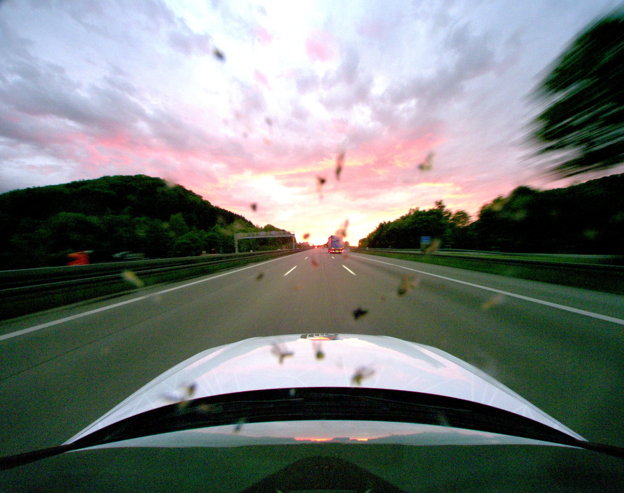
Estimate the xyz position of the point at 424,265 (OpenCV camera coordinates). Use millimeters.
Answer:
(8129, 1506, 17631)

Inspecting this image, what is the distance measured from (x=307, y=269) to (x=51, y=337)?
12706 mm

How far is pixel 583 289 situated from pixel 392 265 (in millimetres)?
10650

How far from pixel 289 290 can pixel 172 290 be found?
453 cm

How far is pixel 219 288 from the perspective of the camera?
353 inches

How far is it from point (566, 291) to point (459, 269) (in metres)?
6.75

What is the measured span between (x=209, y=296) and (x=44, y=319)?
3.52 meters

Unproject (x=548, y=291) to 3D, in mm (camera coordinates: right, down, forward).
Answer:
(7188, 1424, 7232)

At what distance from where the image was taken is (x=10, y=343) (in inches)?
156

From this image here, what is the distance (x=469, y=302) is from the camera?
6025mm

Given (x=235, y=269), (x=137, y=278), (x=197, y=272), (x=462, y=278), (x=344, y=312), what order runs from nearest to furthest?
(x=344, y=312), (x=137, y=278), (x=462, y=278), (x=197, y=272), (x=235, y=269)

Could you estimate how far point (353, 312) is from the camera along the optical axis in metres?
5.36

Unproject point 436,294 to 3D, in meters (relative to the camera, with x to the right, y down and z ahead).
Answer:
(3.68, 1.49, 7.16)

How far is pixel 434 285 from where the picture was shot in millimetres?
8857

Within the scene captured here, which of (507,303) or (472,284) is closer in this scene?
(507,303)

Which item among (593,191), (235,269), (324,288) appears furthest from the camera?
(593,191)

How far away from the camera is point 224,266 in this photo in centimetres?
1839

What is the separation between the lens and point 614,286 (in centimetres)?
734

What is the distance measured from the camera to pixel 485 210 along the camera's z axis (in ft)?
153

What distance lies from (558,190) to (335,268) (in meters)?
45.4

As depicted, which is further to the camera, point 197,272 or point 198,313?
point 197,272

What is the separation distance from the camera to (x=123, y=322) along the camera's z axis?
5.01m

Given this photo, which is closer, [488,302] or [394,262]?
[488,302]
